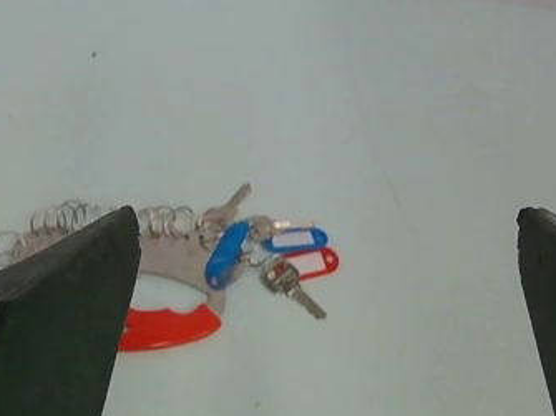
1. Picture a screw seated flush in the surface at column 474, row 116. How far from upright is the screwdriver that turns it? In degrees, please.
0°
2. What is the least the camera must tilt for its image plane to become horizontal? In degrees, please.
39°
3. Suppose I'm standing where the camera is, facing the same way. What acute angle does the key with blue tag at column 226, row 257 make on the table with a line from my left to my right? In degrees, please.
70°
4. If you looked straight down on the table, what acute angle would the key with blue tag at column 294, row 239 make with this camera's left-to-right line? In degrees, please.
11°
